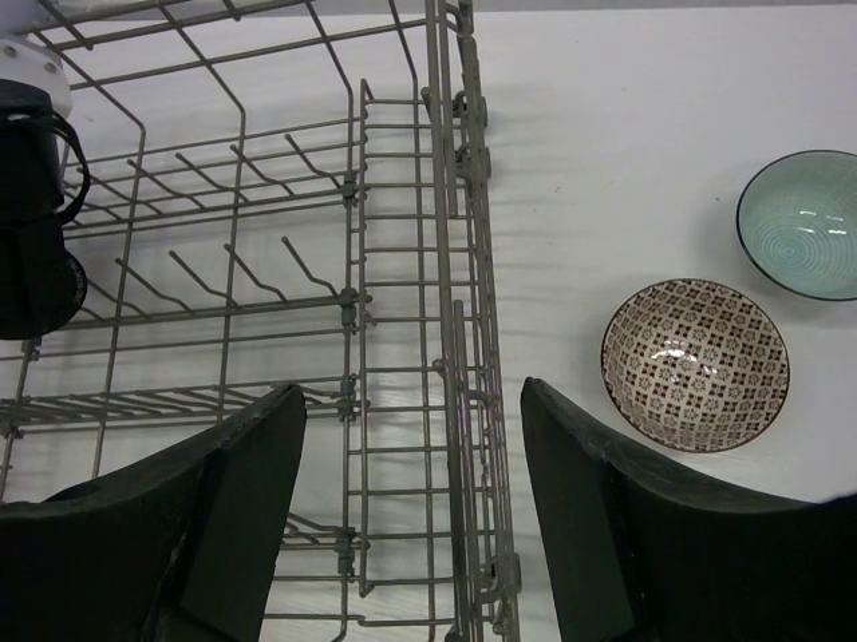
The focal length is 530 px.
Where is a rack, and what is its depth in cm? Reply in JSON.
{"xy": [284, 224], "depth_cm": 47.7}
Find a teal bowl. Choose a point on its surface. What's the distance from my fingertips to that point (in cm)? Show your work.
Where the fingertips would meet: at (412, 393), depth ≈ 14.9 cm
Teal bowl: at (798, 203), depth ≈ 38.5 cm
Ahead = object depth - fingertip depth = 38.5 - 14.9 = 23.6 cm
Right of the fingertips ≈ 27.6 cm
Down from the fingertips ≈ -10.9 cm
Total distance = sqrt(ahead^2 + right^2 + down^2) = sqrt(23.6^2 + 27.6^2 + (-10.9)^2) = 37.9 cm
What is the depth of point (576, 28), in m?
0.495
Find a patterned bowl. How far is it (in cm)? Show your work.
Location: (694, 357)
Edge pixels: (695, 280), (695, 451)
Size in pixels = 451 - 280 = 171 px
Physical size ≈ 11.5 cm
Distance = focal length * physical size / size in pixels = 530 * 11.5 / 171 = 35.6 cm
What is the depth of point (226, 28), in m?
0.565
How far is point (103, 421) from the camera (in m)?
0.444
